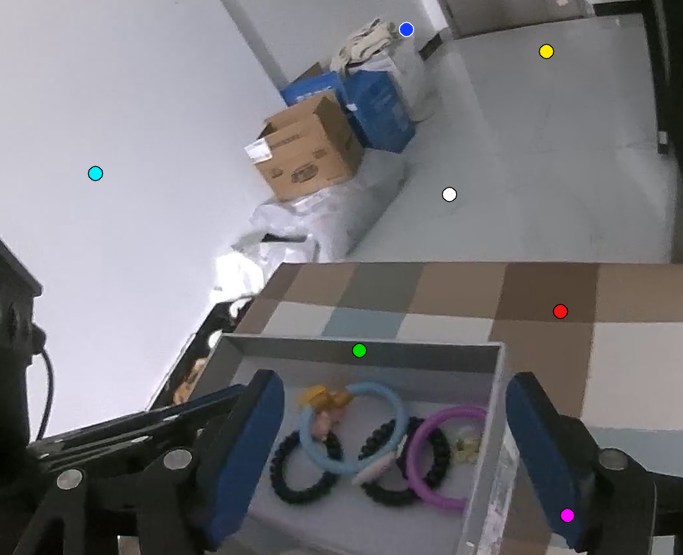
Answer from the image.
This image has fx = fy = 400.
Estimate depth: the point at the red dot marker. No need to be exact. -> 211 mm.
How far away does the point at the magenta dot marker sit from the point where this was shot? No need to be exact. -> 60 mm.
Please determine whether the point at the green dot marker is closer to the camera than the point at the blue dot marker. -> Yes.
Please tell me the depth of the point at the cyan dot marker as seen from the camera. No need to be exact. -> 854 mm.
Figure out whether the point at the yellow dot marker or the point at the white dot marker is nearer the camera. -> The point at the white dot marker.
